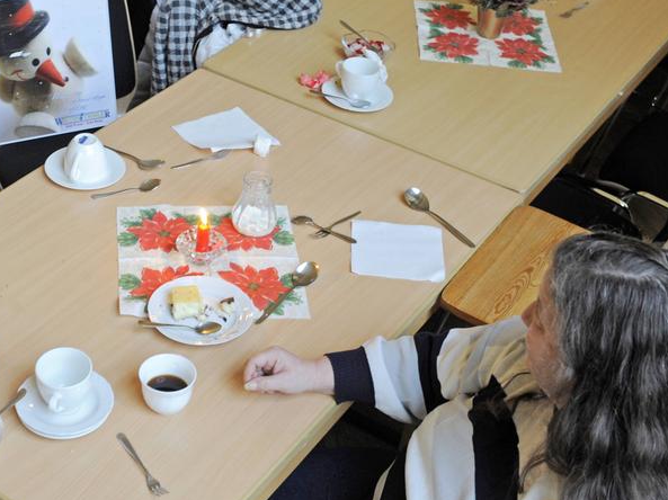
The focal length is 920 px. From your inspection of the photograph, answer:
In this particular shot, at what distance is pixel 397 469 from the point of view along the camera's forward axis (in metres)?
1.49

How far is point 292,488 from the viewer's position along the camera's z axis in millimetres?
1654

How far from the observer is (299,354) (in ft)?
5.08

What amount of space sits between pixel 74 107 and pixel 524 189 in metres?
1.09

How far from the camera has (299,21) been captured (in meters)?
2.45

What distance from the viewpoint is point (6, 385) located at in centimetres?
141

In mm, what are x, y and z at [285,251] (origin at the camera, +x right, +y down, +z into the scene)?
(-91, 3, 1739)

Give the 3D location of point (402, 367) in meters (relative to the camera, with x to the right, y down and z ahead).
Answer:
(0.11, 0.20, 1.55)

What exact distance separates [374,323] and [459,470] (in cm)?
36

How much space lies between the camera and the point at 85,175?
180 centimetres

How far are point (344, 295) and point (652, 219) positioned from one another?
6.16ft

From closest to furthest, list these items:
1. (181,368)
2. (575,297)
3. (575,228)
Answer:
(575,297)
(181,368)
(575,228)

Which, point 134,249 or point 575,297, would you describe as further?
point 134,249

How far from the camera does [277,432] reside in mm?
1414

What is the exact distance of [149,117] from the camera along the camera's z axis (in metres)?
2.04

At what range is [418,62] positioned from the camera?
7.79 ft

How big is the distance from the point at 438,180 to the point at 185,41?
0.88 metres

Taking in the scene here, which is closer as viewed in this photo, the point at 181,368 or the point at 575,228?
the point at 181,368

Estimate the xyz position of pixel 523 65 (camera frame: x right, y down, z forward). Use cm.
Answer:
(49, -48, 240)

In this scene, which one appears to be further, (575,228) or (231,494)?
(575,228)

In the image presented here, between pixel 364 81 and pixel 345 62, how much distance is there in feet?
0.26

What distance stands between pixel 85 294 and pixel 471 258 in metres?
0.75

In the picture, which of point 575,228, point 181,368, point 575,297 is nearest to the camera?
point 575,297
